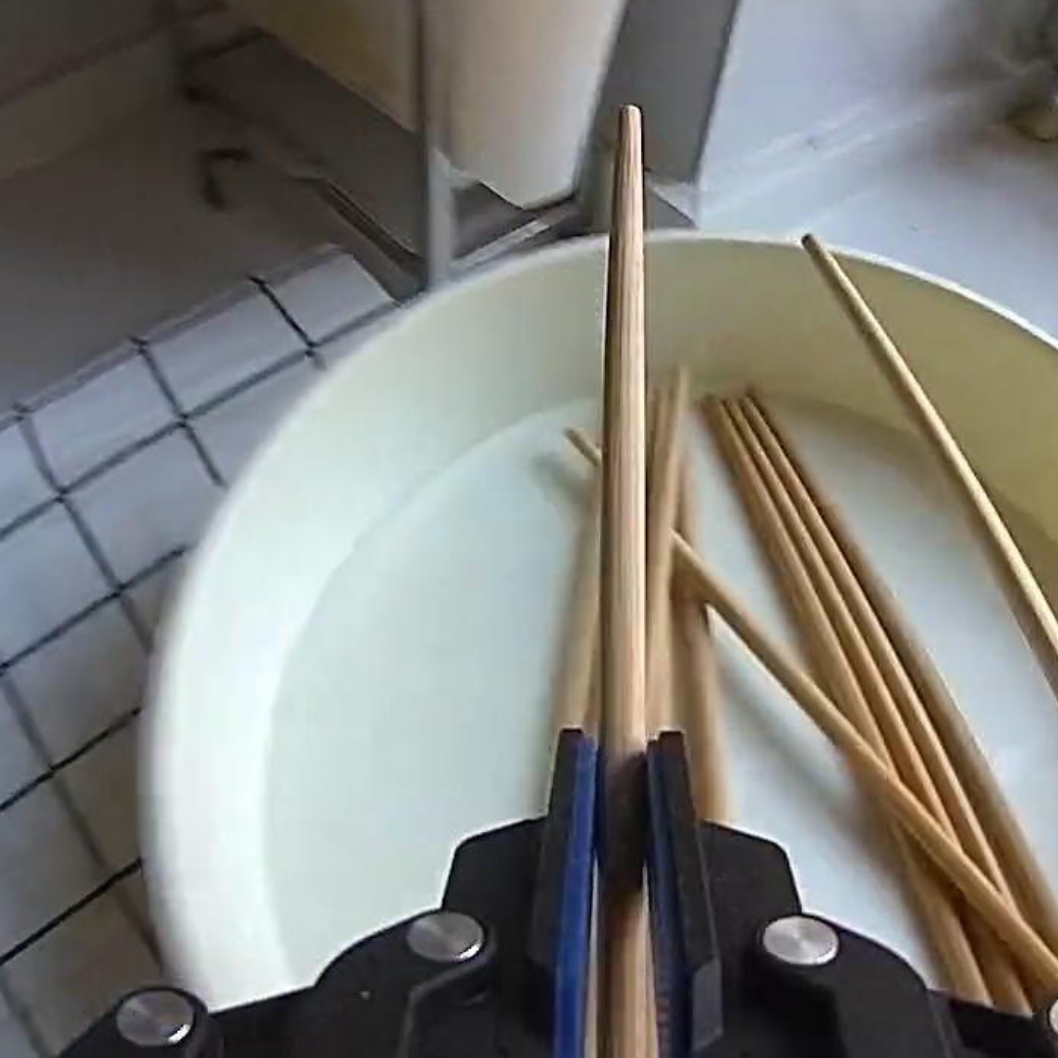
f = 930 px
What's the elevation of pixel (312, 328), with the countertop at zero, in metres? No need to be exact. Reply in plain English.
It's 0.03m up.
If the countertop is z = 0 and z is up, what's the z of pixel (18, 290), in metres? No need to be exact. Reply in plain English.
Its height is 0.00m.
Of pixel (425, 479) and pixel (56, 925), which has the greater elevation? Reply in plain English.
It's pixel (425, 479).
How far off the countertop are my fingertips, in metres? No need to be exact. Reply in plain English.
I'd estimate 0.12m.
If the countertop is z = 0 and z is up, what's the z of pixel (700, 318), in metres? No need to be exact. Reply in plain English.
Its height is 0.05m.
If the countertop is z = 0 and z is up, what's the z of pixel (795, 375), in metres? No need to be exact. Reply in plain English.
It's 0.03m up.
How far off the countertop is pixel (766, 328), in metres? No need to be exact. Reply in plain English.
It's 0.05m up.
